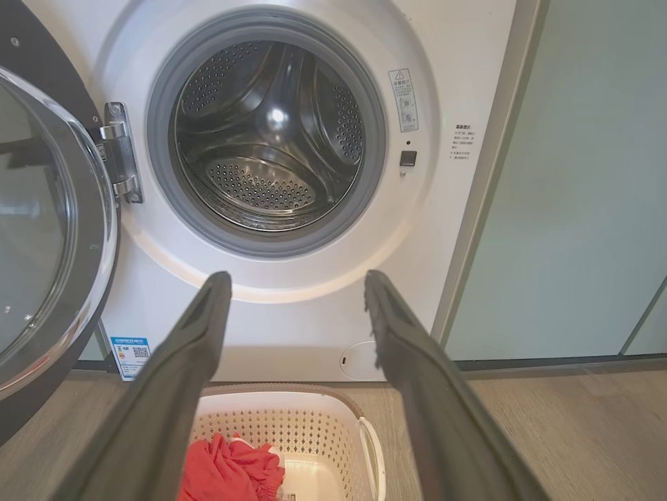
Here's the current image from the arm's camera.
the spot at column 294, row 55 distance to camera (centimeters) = 41.3
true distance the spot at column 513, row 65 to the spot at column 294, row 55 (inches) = 10.9
